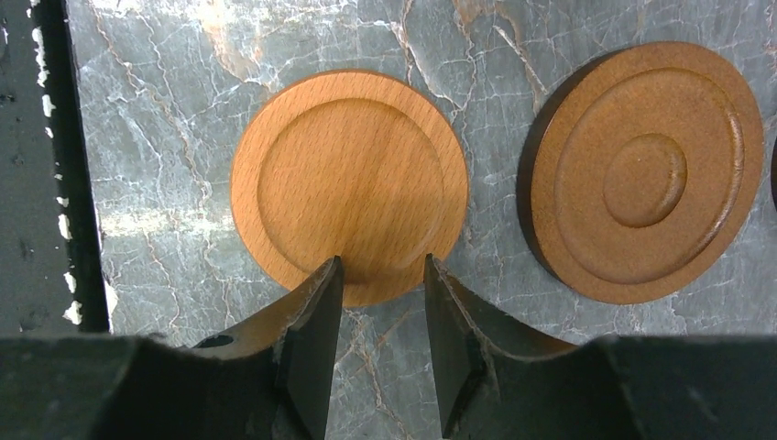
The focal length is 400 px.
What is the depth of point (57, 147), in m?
0.135
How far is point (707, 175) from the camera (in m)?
0.170
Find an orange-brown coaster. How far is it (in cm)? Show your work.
Location: (349, 188)
Edges: (236, 151), (463, 220)
Size in pixels = √((463 - 236)² + (220 - 151)²) = 237 px
True size ≈ 8.8 cm
Depth = focal length · true size / size in pixels = 400 · 8.8 / 237 = 14.9 cm
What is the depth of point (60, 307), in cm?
14.6
